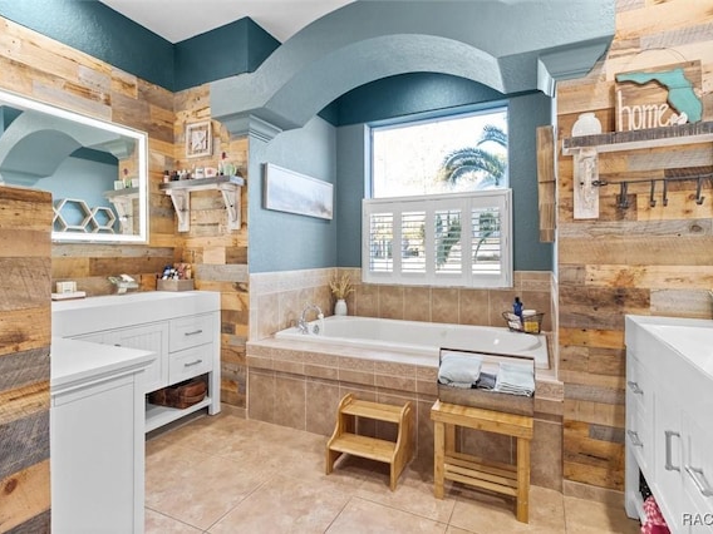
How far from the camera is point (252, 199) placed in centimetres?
290

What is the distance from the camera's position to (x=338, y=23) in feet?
7.98

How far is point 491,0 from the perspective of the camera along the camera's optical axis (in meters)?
2.01

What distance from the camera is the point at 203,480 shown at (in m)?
2.07

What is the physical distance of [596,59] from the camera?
1.81 metres

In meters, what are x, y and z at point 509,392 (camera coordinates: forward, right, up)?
(1.80, 0.73, -0.61)

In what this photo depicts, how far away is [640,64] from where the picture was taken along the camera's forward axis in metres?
1.74

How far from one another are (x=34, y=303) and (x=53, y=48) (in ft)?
7.82

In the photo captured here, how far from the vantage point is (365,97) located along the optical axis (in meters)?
3.79

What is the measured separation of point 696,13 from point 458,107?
6.22ft

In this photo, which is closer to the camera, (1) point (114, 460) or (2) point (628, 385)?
(1) point (114, 460)

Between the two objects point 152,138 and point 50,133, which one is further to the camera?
point 152,138

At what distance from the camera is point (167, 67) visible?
122 inches

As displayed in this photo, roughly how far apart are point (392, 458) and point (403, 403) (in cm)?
37

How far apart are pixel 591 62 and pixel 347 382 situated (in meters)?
2.19

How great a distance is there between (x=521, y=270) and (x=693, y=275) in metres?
1.49

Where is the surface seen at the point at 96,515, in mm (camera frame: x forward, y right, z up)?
(1110, -730, -701)

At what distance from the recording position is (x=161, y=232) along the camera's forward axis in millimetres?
3075

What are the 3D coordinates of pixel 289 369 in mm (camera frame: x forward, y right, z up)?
(2642, -454, -701)

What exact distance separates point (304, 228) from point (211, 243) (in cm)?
82

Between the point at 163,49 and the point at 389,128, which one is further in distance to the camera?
the point at 389,128

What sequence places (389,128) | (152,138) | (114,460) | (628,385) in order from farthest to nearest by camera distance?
1. (389,128)
2. (152,138)
3. (628,385)
4. (114,460)

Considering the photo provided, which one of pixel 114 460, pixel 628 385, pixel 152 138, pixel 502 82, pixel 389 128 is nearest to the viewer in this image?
pixel 114 460
